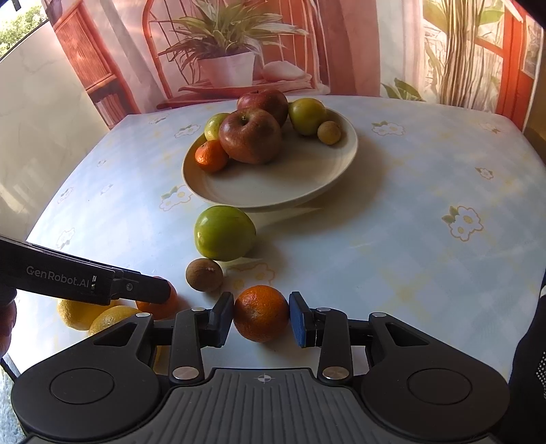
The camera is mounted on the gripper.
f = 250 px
range delta the plant at (225, 51) minus the brown fruit at (204, 274): 25.3 centimeters
the green apple at (224, 233) camera distance: 19.0 centimeters
nearest to cam (the orange at (260, 313)|the cream plate at (273, 191)): the orange
